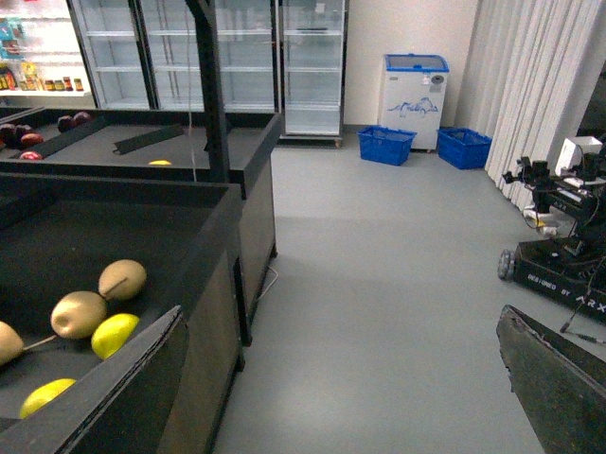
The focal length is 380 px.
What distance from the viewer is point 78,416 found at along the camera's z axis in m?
0.06

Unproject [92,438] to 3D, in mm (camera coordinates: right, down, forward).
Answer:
(-35, 34, 61)

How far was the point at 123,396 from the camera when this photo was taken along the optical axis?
0.07 metres

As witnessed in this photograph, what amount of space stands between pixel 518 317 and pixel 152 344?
8.7 centimetres

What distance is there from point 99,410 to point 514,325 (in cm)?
9.2

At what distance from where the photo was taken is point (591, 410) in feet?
0.24

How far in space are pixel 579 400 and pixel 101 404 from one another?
0.09 metres

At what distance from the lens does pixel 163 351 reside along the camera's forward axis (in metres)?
0.09

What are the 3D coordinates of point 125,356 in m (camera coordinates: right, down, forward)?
(-0.037, 0.026, 0.079)

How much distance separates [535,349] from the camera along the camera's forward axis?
85mm

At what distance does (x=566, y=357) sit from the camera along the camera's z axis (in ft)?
0.25

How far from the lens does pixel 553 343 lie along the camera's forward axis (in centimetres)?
8.2

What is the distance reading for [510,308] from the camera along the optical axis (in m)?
0.10

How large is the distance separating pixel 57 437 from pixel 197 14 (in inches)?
38.63

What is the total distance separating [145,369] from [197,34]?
95.8 cm

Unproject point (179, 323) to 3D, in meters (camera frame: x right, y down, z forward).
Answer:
(-0.031, 0.023, 0.095)

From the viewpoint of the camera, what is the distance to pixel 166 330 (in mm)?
88
